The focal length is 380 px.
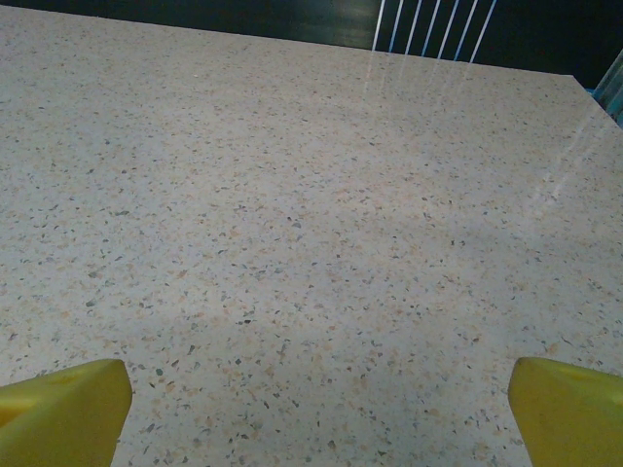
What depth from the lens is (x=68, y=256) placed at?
19.7 cm

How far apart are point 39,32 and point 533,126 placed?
476mm

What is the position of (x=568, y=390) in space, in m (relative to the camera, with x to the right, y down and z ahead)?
(0.050, 0.030, 0.073)

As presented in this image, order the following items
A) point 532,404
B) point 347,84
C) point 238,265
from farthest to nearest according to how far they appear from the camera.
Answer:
point 347,84, point 238,265, point 532,404

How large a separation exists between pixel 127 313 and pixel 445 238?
0.181 meters

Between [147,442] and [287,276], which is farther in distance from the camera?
[287,276]

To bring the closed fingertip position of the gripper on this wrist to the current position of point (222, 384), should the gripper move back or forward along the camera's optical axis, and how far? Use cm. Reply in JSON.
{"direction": "forward", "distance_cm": 6.8}

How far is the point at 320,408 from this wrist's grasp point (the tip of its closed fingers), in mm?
75

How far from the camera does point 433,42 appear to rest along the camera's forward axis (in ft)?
1.357

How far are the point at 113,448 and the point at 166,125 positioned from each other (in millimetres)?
244

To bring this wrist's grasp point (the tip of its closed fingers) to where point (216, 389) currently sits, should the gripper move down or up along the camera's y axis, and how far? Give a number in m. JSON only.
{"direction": "down", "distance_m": 0.029}

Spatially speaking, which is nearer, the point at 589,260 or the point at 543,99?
the point at 589,260

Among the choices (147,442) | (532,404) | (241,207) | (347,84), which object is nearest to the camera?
(532,404)

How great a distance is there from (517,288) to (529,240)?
0.143ft

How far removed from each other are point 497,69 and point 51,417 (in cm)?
48.5

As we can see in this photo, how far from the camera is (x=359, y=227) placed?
0.233 meters

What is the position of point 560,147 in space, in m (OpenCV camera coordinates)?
(0.211, -0.077, 0.321)

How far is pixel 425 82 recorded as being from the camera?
37.9 centimetres

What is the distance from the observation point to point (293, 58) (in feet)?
1.262

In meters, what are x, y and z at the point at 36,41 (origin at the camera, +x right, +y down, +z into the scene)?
(-0.259, -0.184, 0.354)

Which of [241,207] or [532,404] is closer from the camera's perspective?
[532,404]

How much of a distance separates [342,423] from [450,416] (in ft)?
0.154

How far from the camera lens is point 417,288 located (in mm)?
205

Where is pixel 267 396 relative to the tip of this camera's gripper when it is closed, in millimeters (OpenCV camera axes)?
(-21, 32, 67)

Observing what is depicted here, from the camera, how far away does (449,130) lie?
1.049 ft

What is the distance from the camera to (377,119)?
0.320 metres

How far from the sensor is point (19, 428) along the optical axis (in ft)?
0.205
